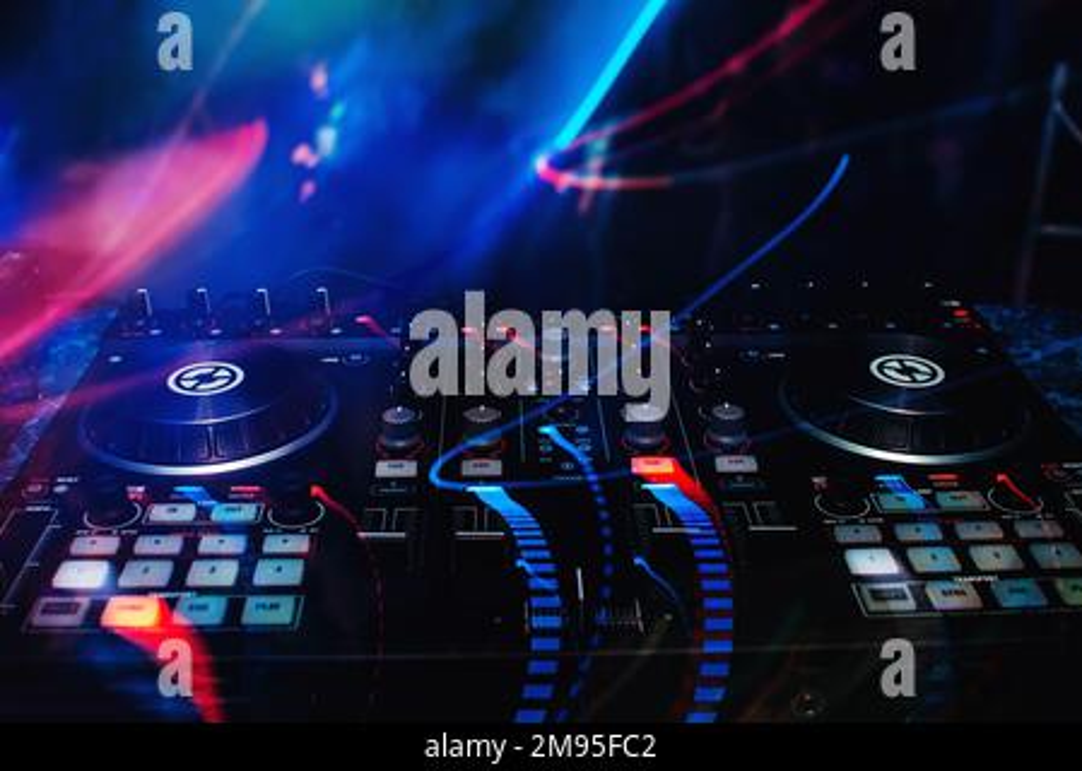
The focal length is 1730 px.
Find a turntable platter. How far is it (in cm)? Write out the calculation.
Location: (206, 410)
Opposite edges: (80, 425), (333, 398)
Size in the image = √((333 − 80)² + (425 − 398)²) = 254 px
Physical size ≈ 14.6 cm
Depth = focal length × physical size / size in the image = 1730 × 14.6 / 254 = 99.4 cm
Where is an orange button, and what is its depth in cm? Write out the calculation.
Location: (131, 613)
Opposite edges: (102, 615), (160, 610)
Size in the image = √((160 − 102)² + (615 − 610)²) = 58 px
Physical size ≈ 2.9 cm
Depth = focal length × physical size / size in the image = 1730 × 2.9 / 58 = 86.5 cm
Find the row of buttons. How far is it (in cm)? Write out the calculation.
Location: (162, 615)
Opposite edges: (32, 613), (300, 608)
Size in the image = √((300 − 32)² + (613 − 608)²) = 268 px
Physical size ≈ 13.3 cm
Depth = focal length × physical size / size in the image = 1730 × 13.3 / 268 = 85.9 cm
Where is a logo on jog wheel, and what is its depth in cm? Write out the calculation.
Location: (206, 379)
Opposite edges: (167, 384), (242, 374)
Size in the image = √((242 − 167)² + (384 − 374)²) = 76 px
Physical size ≈ 4.4 cm
Depth = focal length × physical size / size in the image = 1730 × 4.4 / 76 = 100.2 cm
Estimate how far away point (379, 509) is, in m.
0.940
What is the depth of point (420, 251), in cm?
121.0
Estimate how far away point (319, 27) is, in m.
1.120
